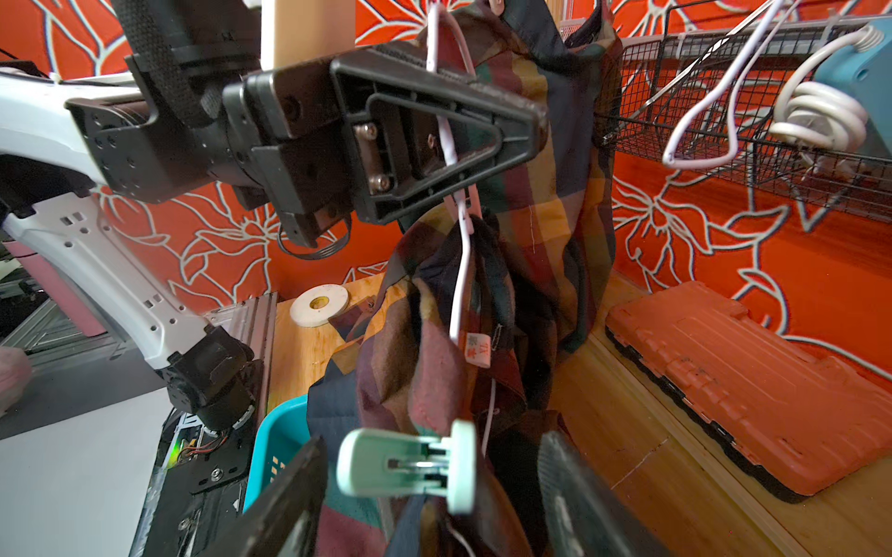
**side-to-side offset of the plaid shirt at (527, 225) from fingertips
(Unit: metres)**
right by 0.117

**How far in the gripper's pointing direction does the plaid shirt at (527, 225) lie beyond the fingertips? (Unit: metres) Just the number.**
0.331

**In which lateral direction, left or right, does the teal basket at (283, 434) sit relative to the gripper?**
left

